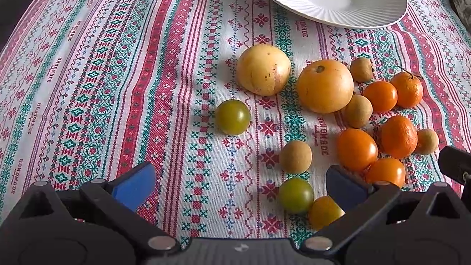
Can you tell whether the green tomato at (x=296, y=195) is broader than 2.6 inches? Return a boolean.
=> false
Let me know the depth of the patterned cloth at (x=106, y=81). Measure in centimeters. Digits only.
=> 26.1
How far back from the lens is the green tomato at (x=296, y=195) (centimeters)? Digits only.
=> 18.1
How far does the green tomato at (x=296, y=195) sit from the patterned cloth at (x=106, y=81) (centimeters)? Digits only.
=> 22.0
